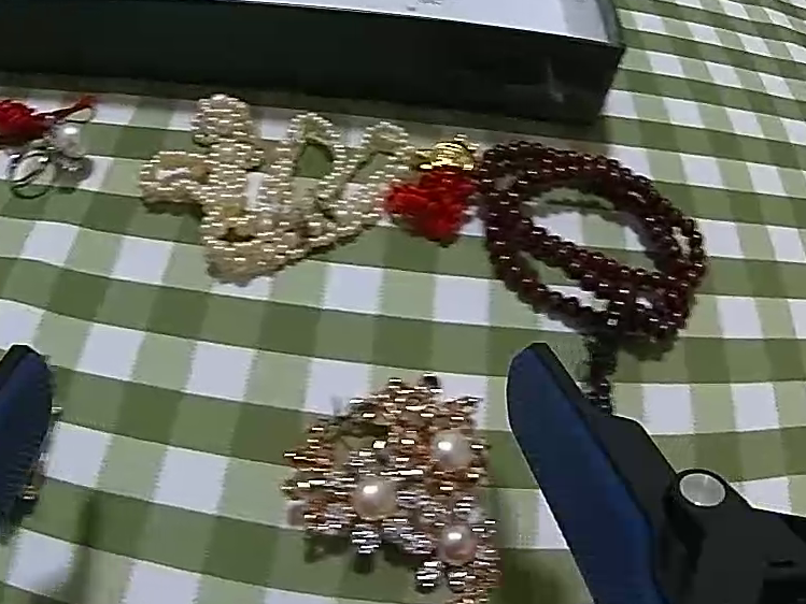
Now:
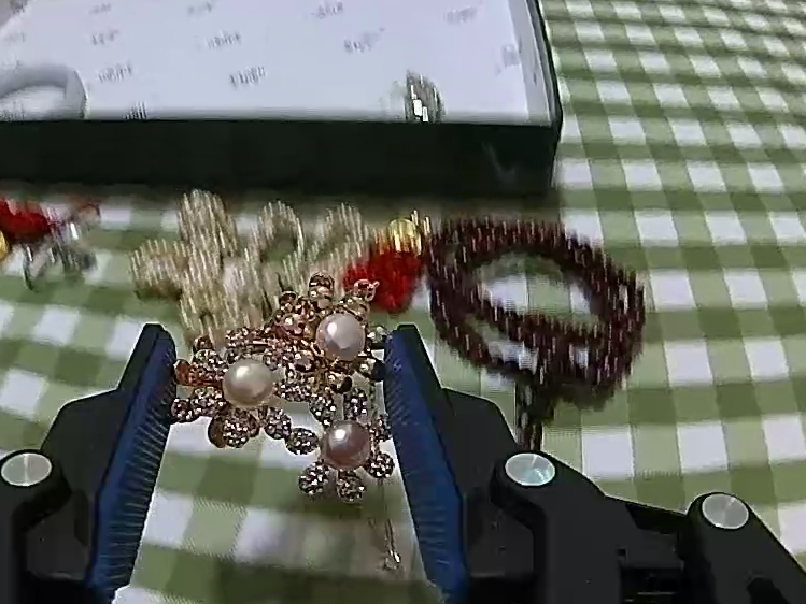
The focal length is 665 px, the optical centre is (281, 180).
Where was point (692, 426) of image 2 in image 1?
[745, 385]
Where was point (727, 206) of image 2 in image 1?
[767, 158]
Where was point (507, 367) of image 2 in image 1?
[569, 309]
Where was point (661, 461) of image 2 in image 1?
[718, 420]
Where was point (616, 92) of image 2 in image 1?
[651, 24]
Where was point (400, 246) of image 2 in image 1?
[451, 170]
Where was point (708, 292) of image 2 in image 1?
[754, 246]
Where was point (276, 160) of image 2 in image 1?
[306, 61]
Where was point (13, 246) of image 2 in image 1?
out of view
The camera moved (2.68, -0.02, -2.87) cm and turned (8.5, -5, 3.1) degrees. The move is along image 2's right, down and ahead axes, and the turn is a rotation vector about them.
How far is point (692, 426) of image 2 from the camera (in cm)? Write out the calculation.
Same point in image 1: (745, 385)
Lens distortion: too large to triangulate
Depth by eye ≈ 14.9 cm
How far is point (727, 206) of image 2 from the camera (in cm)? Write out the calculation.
Same point in image 1: (767, 158)
Lens distortion: too large to triangulate
Depth by eye ≈ 20.7 cm
